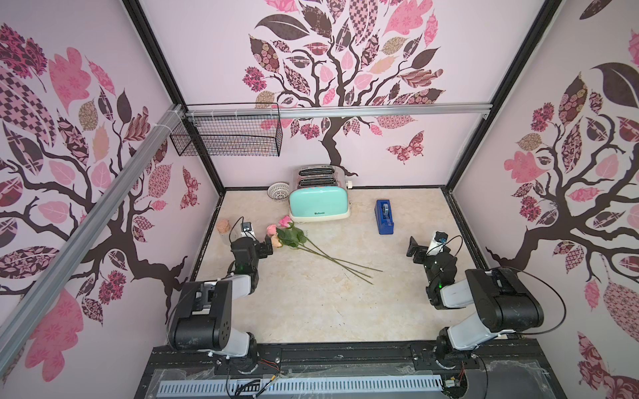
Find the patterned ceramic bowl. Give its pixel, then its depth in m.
(278, 191), 1.193 m
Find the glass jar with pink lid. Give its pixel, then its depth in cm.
(223, 224), 95.2 cm
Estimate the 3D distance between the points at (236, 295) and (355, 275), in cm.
48.3
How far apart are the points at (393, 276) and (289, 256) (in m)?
0.42
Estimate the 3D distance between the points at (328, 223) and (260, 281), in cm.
37.2
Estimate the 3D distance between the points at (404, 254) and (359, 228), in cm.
21.9
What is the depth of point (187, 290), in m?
0.48
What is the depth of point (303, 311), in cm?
85.7
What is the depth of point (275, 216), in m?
1.12
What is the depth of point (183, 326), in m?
0.45
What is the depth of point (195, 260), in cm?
103.0
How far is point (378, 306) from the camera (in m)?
0.86
